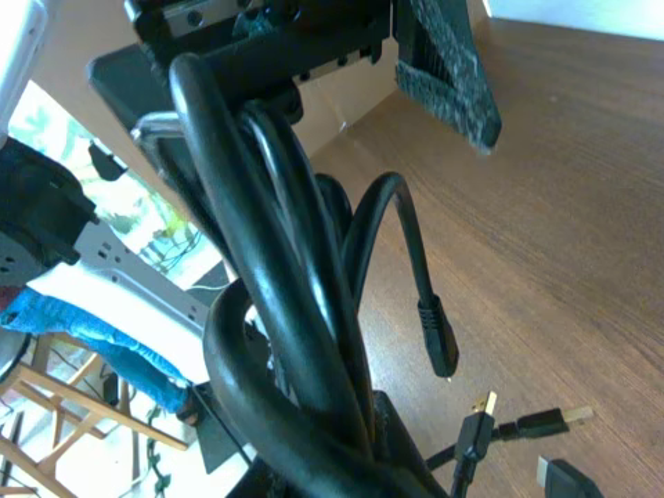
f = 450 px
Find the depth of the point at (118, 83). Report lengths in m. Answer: Approx. 0.151 m
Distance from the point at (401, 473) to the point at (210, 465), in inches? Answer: Approx. 74.4 in
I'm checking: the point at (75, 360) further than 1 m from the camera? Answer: Yes
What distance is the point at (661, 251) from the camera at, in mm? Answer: Approx. 468 mm
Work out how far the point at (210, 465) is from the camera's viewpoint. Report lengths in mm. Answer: Approx. 1712 mm
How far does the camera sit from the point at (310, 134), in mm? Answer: Approx. 1012 mm
